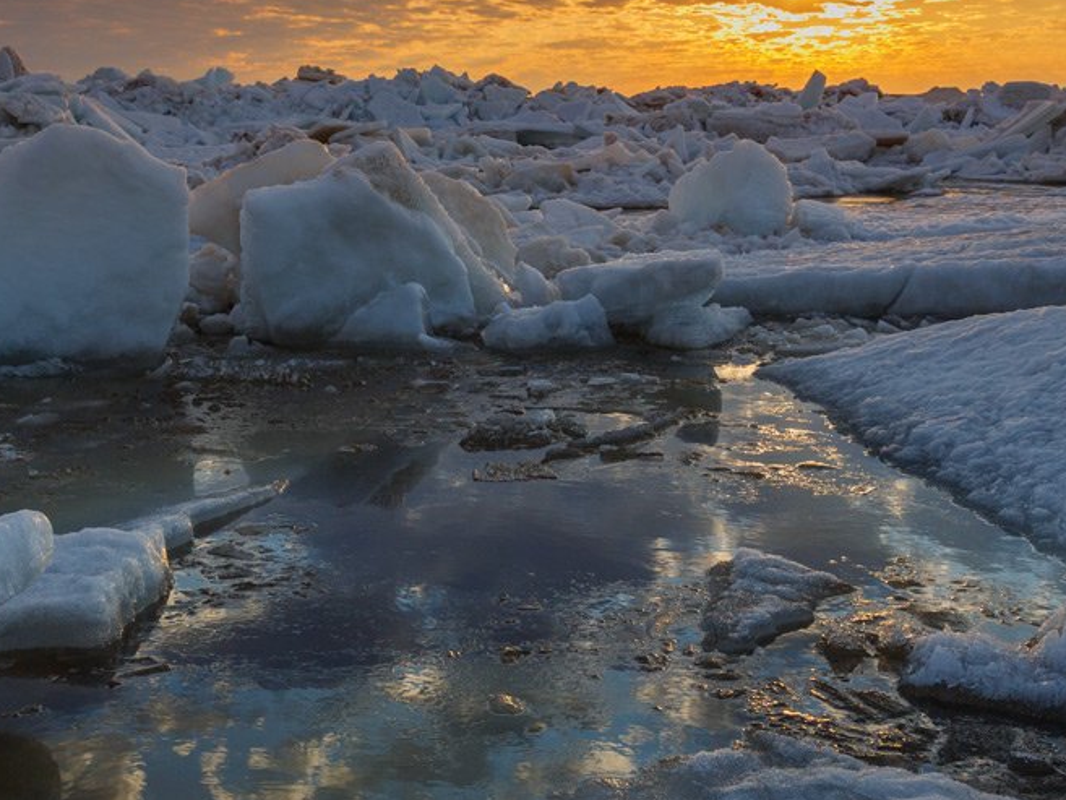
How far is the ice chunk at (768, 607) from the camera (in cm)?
292.0
